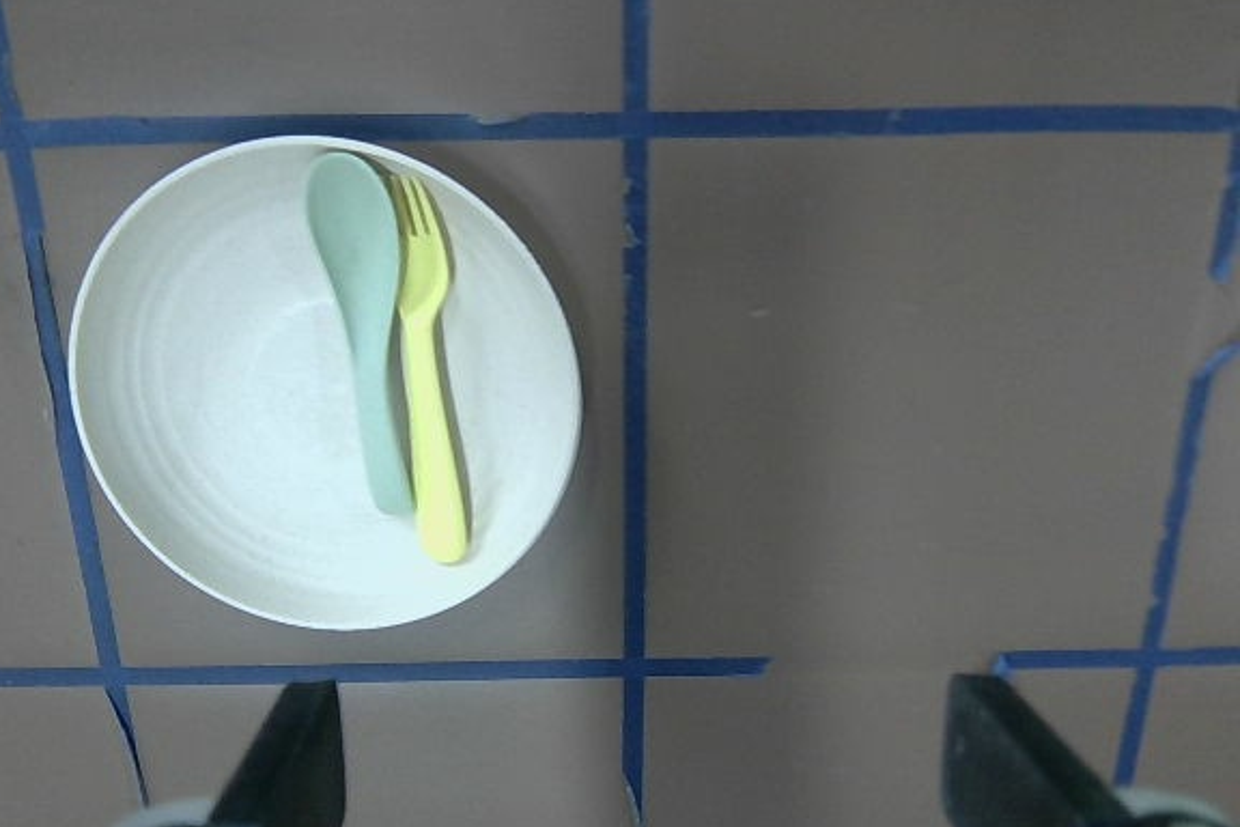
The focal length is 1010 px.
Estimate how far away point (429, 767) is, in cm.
48.4
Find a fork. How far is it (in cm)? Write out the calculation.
Pixel: (444, 530)
Edge pixels: (416, 180), (443, 562)
Apparent size = sqrt((443 - 416)^2 + (562 - 180)^2) = 383 px
Real size: about 15.6 cm
Depth = focal length * real size / apparent size = 1010 * 15.6 / 383 = 41.1 cm
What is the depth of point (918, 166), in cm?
39.2
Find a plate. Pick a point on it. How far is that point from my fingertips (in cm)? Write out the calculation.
Where the fingertips would meet: pixel (641, 697), depth: about 15.9 cm
Plate: pixel (209, 358), depth: about 41.4 cm
Ahead = object depth - fingertip depth = 41.4 - 15.9 = 25.5 cm
Right of the fingertips: about -15.9 cm
Down from the fingertips: about -7.7 cm
Straight-line distance = sqrt(ahead^2 + right^2 + down^2) = sqrt(25.5^2 + (-15.9)^2 + (-7.7)^2) = 31.0 cm
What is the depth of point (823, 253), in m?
0.403
